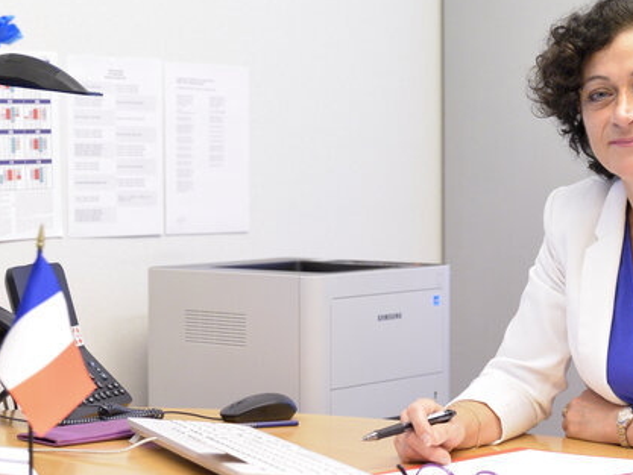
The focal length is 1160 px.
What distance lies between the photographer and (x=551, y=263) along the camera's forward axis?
1.92 meters

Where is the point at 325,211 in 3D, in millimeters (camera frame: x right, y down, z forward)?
(23, -64, 2885)

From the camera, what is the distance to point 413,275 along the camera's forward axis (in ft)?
7.86

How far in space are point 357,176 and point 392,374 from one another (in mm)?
728

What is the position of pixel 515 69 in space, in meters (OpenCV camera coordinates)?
(0.51, -0.43, 2.94)

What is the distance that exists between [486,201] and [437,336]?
66 centimetres

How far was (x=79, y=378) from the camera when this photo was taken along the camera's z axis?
45.7 inches

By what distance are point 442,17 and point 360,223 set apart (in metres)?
0.63

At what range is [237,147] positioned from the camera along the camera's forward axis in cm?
272

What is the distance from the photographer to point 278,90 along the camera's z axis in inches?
110

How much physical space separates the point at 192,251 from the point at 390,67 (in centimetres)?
75

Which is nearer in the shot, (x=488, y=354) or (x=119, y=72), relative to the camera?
(x=119, y=72)

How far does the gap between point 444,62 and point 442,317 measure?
920mm

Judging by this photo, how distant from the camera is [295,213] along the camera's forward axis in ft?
9.30

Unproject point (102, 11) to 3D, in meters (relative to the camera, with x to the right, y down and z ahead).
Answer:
(-0.45, -0.48, 2.51)

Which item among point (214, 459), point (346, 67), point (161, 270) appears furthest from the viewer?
point (346, 67)

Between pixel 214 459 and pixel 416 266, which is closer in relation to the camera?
pixel 214 459

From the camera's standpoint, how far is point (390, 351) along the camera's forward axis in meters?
2.36

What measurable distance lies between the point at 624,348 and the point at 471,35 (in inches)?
57.3

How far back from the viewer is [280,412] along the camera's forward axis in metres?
1.78

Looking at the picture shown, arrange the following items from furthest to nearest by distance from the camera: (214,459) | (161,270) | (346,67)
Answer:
1. (346,67)
2. (161,270)
3. (214,459)

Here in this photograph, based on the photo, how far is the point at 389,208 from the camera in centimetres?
302

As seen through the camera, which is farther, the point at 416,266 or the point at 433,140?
the point at 433,140
